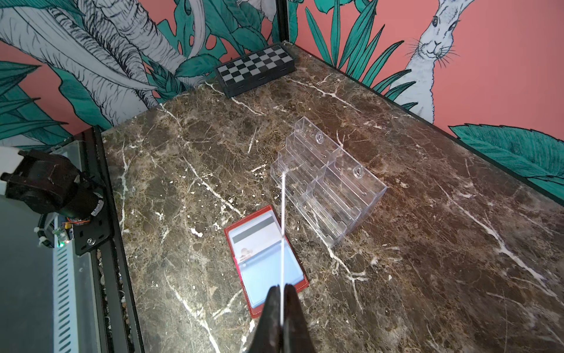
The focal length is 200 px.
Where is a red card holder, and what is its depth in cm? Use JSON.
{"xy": [304, 283], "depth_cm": 33.0}
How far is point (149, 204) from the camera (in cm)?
45.4
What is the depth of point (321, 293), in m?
0.326
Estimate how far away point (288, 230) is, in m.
0.386
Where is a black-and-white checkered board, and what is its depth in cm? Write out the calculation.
Pixel: (253, 64)
Opposite edges: (221, 76), (285, 52)
Size in pixels = sqrt((285 - 221)**2 + (76 - 52)**2) = 68 px
Physical size ~ 22.2 cm
Depth = focal length * physical size / size in pixels = 200 * 22.2 / 68 = 65.3 cm
